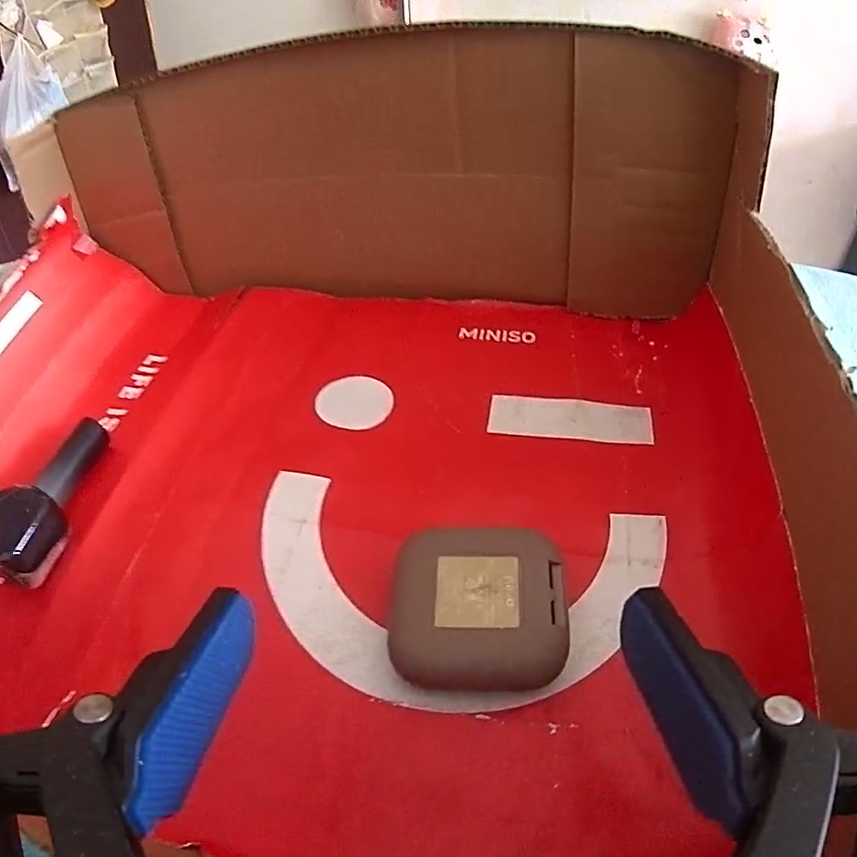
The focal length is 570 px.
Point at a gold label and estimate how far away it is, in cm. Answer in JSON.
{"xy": [478, 605], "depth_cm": 14.5}
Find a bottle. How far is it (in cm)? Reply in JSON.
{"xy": [66, 479], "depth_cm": 19.1}
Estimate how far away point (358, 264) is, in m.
0.272
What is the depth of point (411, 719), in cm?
14.2
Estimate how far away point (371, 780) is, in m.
0.130
